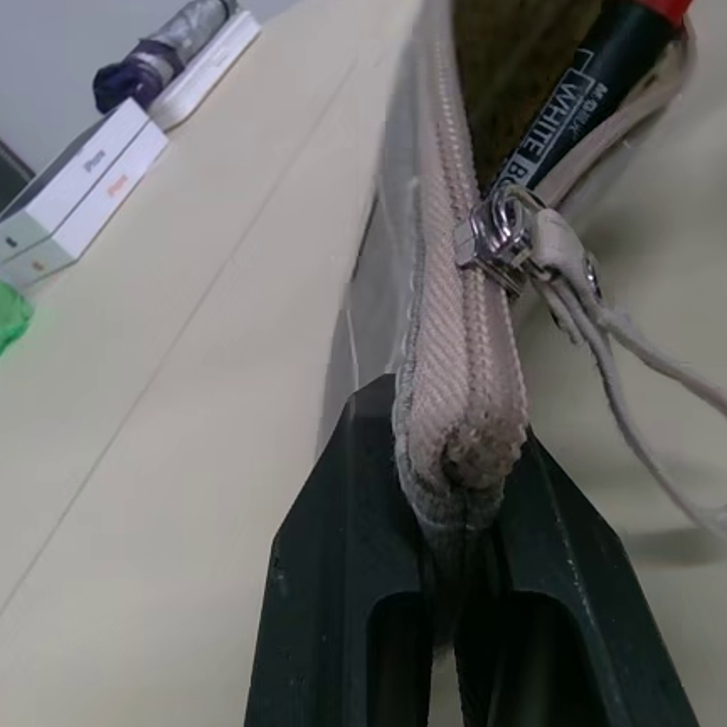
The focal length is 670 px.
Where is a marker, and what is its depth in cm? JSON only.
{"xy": [640, 17], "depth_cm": 13.3}
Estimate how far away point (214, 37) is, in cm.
68.9
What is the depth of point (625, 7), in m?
0.13
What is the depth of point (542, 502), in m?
0.07
